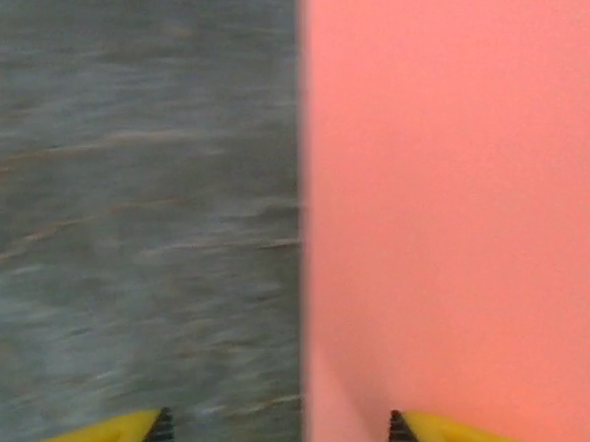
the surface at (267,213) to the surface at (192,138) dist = 2.0 cm
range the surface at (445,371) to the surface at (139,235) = 6.1 cm
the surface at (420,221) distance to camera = 9.7 cm
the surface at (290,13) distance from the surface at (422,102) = 2.9 cm
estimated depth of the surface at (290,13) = 9.8 cm
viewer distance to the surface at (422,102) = 9.6 cm
